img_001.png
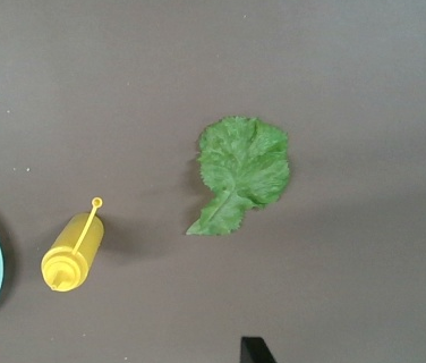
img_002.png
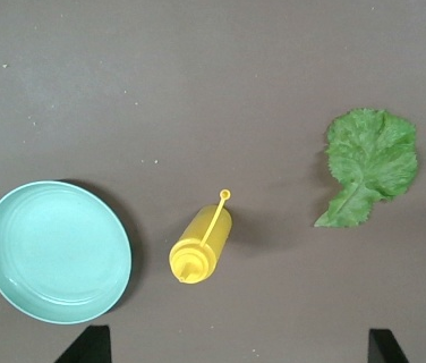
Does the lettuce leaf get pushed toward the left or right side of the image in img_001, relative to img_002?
Left.

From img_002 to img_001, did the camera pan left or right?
Right.

